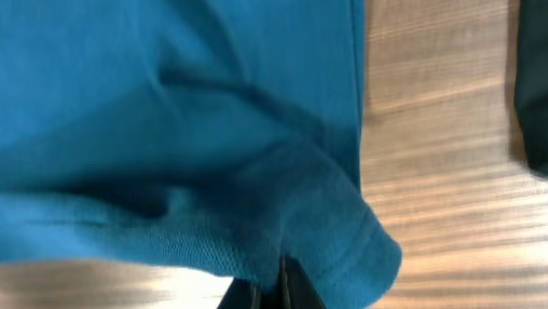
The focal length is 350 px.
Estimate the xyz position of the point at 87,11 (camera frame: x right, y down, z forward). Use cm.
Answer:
(-12.4, -9.6, 23.1)

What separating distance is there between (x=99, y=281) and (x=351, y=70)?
0.291 meters

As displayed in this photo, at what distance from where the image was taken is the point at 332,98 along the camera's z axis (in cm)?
21.3

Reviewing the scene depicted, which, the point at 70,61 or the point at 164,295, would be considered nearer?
the point at 70,61

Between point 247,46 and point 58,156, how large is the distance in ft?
0.576

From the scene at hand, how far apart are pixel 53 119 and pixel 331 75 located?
0.210 m

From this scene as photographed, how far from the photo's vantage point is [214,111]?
0.232 m

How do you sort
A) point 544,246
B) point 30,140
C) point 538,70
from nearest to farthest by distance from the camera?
point 538,70 < point 544,246 < point 30,140

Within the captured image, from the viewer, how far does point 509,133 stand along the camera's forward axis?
198 millimetres

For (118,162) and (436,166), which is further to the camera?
(118,162)

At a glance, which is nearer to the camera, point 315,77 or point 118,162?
point 315,77

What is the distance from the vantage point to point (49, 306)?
1.168ft

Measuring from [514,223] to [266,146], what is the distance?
15.9 centimetres

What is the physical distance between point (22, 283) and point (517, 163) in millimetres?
445

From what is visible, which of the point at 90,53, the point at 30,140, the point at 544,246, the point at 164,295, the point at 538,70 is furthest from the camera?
the point at 164,295

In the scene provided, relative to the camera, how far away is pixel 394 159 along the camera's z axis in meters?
0.220

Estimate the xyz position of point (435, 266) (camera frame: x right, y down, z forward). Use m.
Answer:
(0.107, 0.074, 0.233)

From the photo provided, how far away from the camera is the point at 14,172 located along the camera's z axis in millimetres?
283

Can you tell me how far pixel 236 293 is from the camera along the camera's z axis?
71 millimetres

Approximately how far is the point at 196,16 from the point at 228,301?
18.8cm

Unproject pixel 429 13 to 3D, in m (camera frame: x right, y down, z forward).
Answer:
(0.087, -0.079, 0.191)

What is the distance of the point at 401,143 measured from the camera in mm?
216

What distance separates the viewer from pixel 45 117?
0.870 feet
